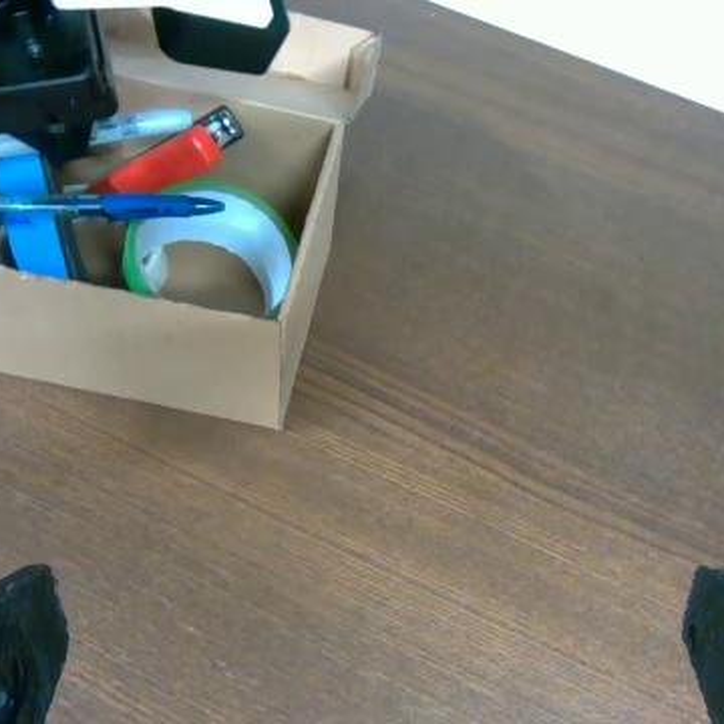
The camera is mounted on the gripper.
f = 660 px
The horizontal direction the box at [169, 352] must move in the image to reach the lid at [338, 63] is right.
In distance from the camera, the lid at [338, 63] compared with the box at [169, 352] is farther.
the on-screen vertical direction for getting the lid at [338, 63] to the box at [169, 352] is down
